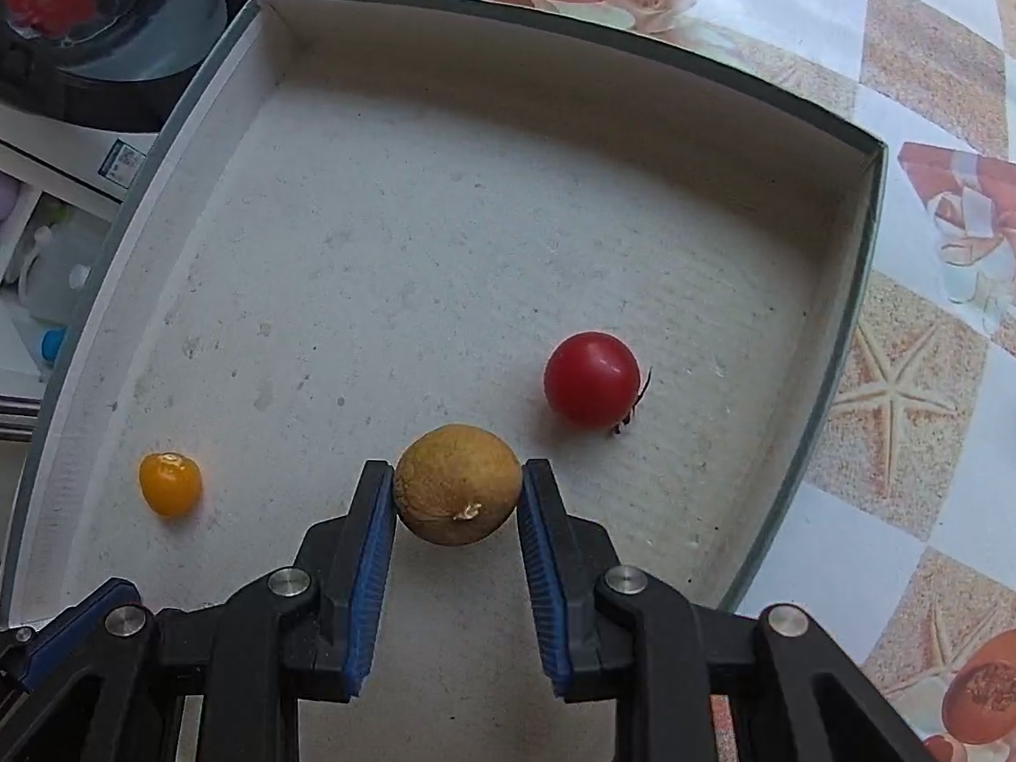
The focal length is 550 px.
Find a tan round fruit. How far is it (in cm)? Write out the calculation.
Pixel: (457, 486)
Edges: (395, 485), (520, 485)
Apparent span = 520 - 395 = 125 px
Real span ~ 2.6 cm
Distance from the camera = focal length * real span / apparent span = 550 * 2.6 / 125 = 11.4 cm
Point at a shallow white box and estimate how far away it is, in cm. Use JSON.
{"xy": [855, 230], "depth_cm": 10.1}
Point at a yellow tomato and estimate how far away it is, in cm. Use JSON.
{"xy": [170, 483], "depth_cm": 15.2}
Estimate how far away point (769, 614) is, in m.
0.065
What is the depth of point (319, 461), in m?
0.154
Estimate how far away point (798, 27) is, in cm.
13.7
